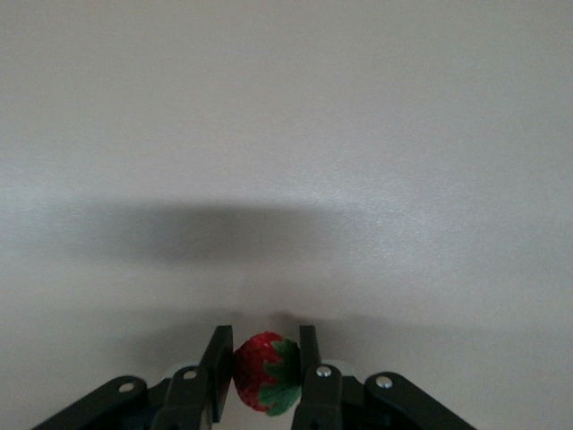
As far as I can tell, the green cap seen at 284,393 is 144mm from the camera.
Along the camera's viewing axis, the point at 16,98 is 193mm out.
The z-distance from the camera to the point at 474,311 is 186mm.
From where the picture was taken, the point at 525,334 is about 185mm away.
